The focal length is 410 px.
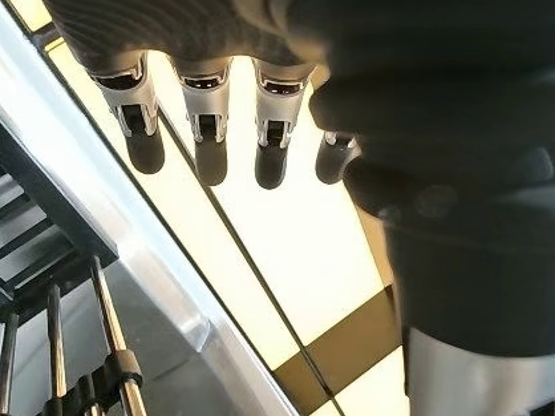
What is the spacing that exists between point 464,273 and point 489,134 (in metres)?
0.021

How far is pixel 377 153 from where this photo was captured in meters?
0.066

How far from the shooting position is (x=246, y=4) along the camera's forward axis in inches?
2.86

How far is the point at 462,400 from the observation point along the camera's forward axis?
7.4 cm

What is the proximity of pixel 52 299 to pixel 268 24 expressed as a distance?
0.880 feet

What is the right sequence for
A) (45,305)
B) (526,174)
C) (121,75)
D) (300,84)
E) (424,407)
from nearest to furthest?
(526,174), (424,407), (121,75), (300,84), (45,305)

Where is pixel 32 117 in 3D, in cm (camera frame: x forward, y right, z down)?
(31.5, -18.8, -6.9)

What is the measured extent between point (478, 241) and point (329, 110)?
0.029 m

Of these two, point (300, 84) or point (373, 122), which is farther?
point (300, 84)

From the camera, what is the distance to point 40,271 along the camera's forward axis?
301 millimetres

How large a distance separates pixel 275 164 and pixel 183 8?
10.8 centimetres

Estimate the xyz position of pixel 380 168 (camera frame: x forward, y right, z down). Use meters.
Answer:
(0.068, 0.016, -0.006)

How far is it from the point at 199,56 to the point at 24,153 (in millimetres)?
234

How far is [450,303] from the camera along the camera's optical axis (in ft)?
0.226

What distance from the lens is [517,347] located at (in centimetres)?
6.7

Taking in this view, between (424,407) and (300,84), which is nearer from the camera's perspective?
(424,407)

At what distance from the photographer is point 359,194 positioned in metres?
0.072

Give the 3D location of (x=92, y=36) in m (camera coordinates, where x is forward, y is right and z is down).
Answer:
(0.094, -0.041, -0.037)

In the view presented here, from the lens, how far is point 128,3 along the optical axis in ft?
0.274

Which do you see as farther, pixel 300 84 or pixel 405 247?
pixel 300 84

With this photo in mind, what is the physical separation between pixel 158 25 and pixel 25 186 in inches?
9.70

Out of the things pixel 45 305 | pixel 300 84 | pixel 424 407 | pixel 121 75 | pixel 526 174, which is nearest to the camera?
pixel 526 174

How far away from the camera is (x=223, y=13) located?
8.3 cm
